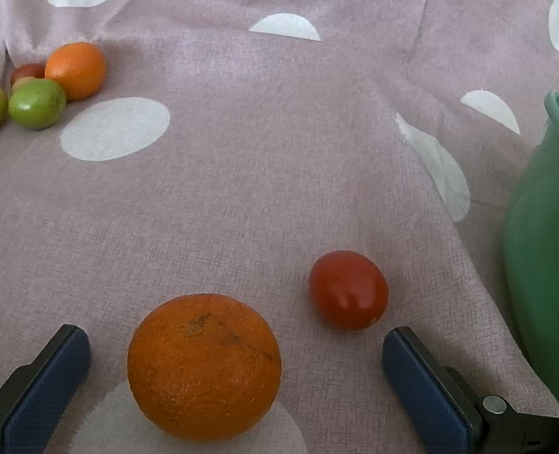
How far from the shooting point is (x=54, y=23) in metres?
0.212

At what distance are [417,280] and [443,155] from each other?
112 millimetres

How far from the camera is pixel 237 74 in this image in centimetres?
23.1

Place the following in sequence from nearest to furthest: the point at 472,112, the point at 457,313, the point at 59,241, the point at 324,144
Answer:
the point at 457,313
the point at 59,241
the point at 324,144
the point at 472,112

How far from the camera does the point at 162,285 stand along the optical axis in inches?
5.00

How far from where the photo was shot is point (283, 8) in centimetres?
27.7

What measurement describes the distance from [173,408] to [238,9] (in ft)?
1.040

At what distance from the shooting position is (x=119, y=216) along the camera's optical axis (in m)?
0.146

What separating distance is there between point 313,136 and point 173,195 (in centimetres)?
8.5

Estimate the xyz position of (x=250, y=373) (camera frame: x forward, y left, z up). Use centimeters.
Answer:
(7.7, 0.6, -3.4)

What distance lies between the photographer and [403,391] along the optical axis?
93 mm

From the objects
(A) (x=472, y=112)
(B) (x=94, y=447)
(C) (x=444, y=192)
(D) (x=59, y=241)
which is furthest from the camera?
(A) (x=472, y=112)

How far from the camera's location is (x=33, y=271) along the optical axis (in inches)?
4.71

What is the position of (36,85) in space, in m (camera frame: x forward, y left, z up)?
(0.169, 0.147, 0.089)

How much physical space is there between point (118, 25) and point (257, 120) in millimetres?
145

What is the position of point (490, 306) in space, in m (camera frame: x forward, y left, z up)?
(0.096, -0.067, -0.024)

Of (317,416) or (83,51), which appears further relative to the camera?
(83,51)

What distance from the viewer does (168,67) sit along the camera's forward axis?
230 mm

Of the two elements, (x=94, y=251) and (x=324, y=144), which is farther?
(x=324, y=144)

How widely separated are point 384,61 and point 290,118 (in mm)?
147

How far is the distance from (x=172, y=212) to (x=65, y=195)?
0.057 meters

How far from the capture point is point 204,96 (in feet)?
0.727

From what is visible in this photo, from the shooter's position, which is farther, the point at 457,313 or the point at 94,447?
the point at 457,313
